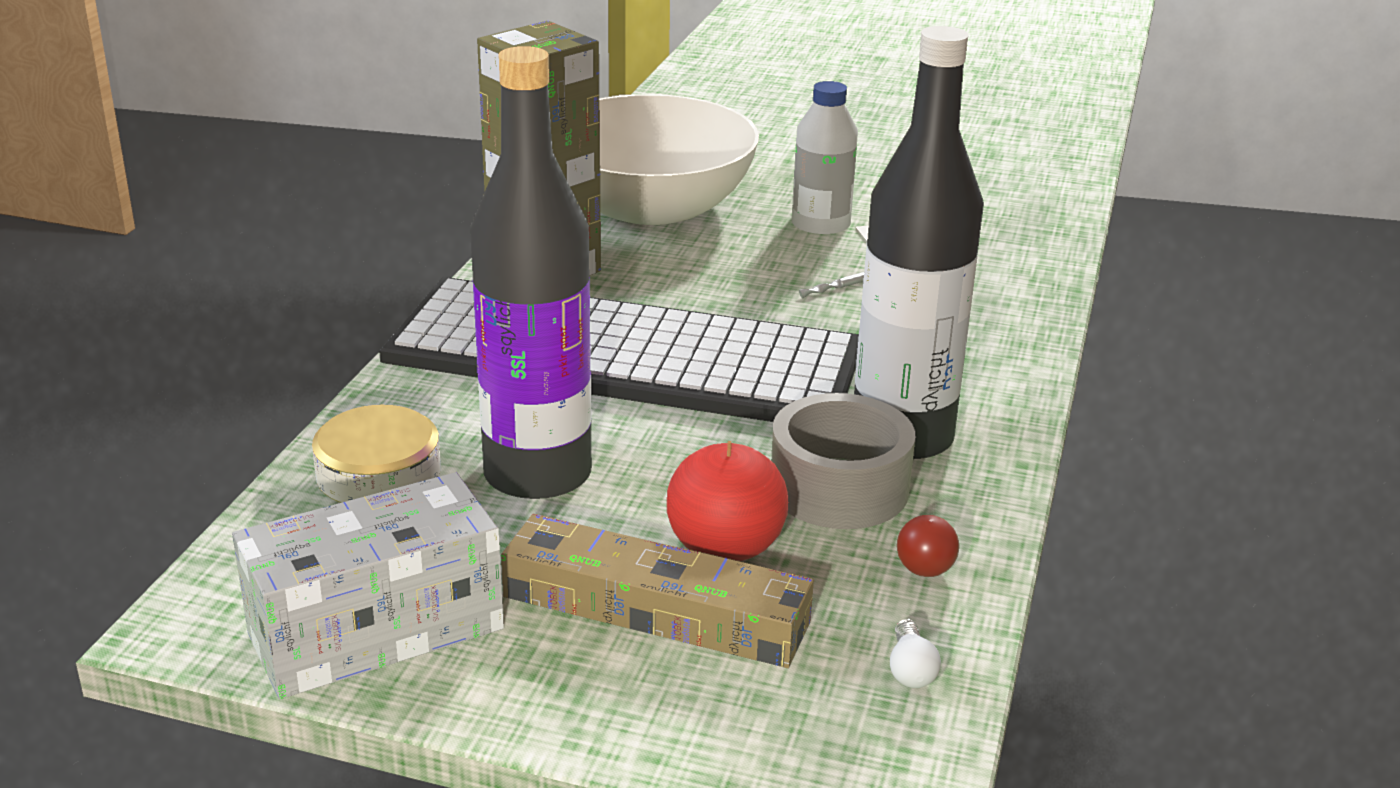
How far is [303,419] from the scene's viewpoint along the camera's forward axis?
2734 mm

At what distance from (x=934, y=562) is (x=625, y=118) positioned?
0.698 m

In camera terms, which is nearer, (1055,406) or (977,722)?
(977,722)

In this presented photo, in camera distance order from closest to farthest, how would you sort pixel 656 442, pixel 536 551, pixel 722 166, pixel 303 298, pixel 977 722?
pixel 977 722 → pixel 536 551 → pixel 656 442 → pixel 722 166 → pixel 303 298

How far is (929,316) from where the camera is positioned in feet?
3.569

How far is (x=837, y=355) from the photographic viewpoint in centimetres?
124.1

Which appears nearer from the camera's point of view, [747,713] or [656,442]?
[747,713]

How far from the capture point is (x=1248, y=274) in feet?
10.810

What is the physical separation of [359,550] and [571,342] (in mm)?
211

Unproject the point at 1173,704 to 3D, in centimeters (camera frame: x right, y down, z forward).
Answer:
(64.1, 42.0, 217.1)

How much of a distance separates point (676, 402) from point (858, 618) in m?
0.269

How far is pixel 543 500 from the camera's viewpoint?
43.04 inches

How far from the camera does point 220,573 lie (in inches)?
40.01

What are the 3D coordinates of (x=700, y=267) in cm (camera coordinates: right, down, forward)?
(0.0, -11.1, 140.1)

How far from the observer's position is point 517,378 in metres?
1.046

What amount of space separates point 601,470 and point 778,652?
235mm

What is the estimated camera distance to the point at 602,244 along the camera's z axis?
4.710ft
